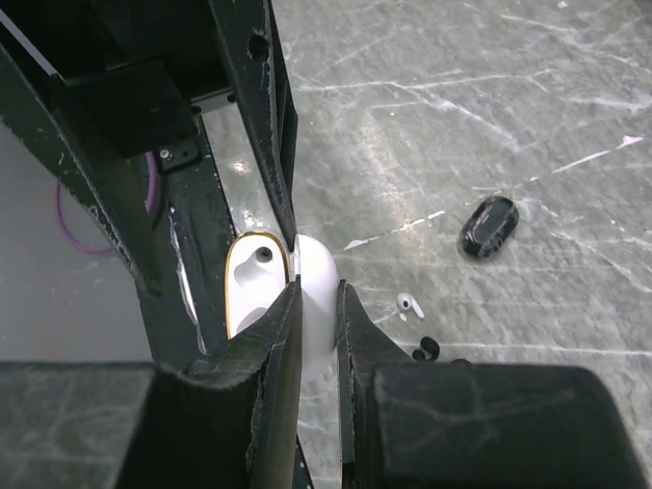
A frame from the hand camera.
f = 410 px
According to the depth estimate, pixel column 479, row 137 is 0.430 m from the camera.
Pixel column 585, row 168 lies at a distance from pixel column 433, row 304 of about 0.211 m.
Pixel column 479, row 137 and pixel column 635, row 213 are 0.169 m apart.
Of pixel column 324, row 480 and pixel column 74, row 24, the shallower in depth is pixel column 74, row 24.
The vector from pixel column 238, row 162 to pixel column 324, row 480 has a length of 0.336 m.
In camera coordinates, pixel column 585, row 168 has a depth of 0.408 m.
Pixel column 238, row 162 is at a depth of 0.460 m.
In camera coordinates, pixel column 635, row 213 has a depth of 0.392 m.
